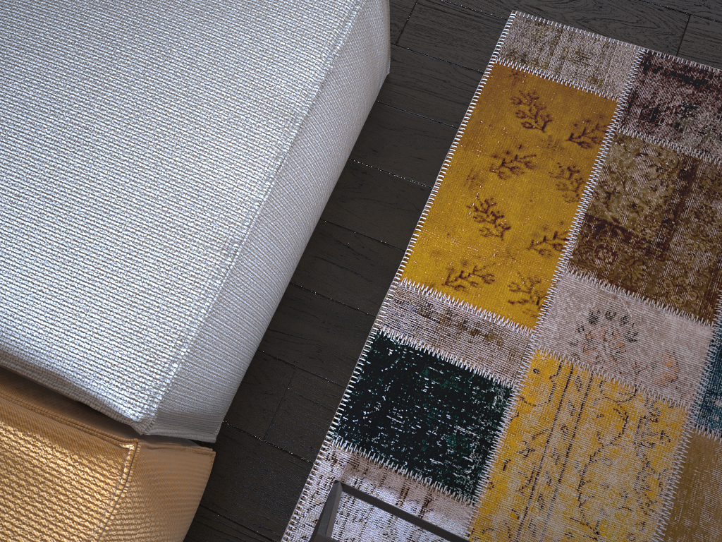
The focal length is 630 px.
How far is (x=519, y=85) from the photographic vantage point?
4.45 ft

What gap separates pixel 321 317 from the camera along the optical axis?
124cm

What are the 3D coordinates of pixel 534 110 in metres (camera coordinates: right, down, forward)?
(0.37, -0.35, 1.34)

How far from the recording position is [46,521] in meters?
0.80

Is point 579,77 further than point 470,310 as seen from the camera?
Yes

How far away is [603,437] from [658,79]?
0.76 meters

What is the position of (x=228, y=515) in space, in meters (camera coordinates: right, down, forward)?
(-0.24, 0.44, 1.14)

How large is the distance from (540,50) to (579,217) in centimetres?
40

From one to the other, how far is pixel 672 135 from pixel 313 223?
30.2 inches

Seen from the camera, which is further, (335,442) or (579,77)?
(579,77)

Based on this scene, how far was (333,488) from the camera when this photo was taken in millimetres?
1060

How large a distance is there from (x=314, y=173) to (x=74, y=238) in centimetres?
39

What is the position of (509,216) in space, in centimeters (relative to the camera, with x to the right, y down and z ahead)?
(30, -12, 127)

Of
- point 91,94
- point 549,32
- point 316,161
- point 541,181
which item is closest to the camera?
point 91,94

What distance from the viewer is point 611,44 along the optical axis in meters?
1.37

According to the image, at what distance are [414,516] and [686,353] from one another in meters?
0.58

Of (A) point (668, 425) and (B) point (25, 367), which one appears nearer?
(B) point (25, 367)

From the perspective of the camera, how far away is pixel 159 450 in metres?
0.94

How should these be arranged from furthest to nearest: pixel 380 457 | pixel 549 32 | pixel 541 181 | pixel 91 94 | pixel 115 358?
1. pixel 549 32
2. pixel 541 181
3. pixel 380 457
4. pixel 91 94
5. pixel 115 358

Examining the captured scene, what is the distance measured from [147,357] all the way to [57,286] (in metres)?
0.17

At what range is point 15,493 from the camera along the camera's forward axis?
0.81m

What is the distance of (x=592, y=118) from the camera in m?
1.32

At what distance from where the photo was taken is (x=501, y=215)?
1.27m
